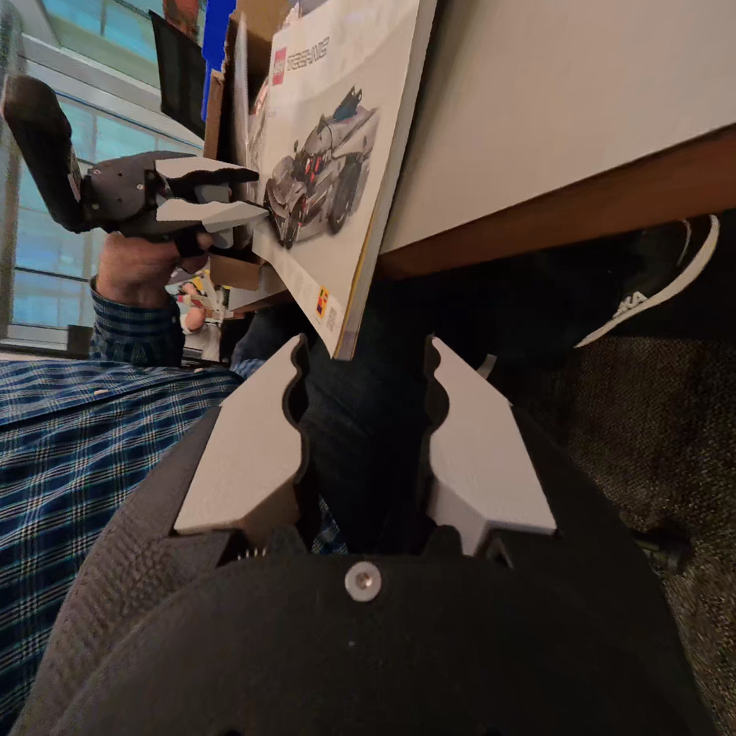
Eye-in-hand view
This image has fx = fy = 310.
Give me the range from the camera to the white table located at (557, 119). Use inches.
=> roughly 2.9 in
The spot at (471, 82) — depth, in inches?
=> roughly 3.9 in
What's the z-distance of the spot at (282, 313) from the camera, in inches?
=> roughly 20.4 in
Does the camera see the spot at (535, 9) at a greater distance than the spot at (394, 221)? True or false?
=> false
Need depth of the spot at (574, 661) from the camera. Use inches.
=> roughly 1.6 in
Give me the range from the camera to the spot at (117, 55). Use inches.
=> roughly 151.7 in
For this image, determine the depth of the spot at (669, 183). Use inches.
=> roughly 2.4 in
